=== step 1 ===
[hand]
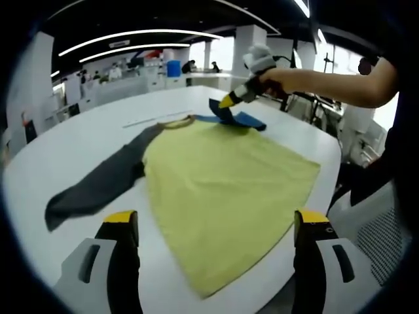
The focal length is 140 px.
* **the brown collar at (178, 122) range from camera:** 17 inches
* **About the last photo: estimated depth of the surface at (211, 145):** 13 inches
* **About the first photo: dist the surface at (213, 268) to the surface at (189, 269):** 1 inch
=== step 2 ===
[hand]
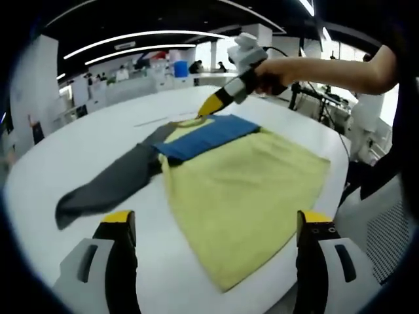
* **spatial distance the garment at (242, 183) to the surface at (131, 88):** 45 inches
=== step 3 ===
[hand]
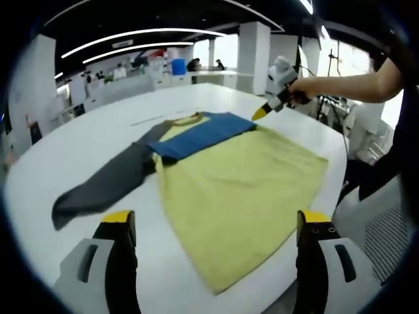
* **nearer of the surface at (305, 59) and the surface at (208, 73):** the surface at (305, 59)
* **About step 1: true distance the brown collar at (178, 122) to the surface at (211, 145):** 6 inches
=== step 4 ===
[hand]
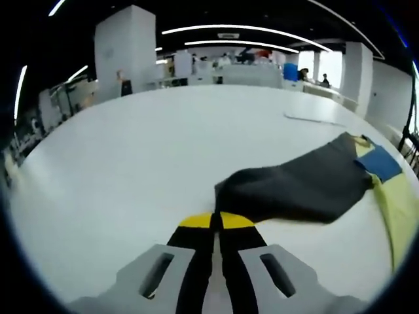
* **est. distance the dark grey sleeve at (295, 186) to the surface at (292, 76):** 108 inches
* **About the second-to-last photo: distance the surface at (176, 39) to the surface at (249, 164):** 281 inches
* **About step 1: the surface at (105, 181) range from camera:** 8 inches
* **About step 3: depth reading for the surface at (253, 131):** 16 inches
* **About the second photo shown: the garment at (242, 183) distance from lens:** 9 inches
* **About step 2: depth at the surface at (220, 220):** 7 inches
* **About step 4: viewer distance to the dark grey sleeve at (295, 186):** 6 inches
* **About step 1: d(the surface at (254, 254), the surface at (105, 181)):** 11 inches
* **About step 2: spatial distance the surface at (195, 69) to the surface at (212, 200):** 165 inches
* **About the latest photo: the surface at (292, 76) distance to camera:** 80 inches
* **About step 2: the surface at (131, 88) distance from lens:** 35 inches
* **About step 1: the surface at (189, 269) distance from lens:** 5 inches
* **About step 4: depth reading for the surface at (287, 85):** 77 inches
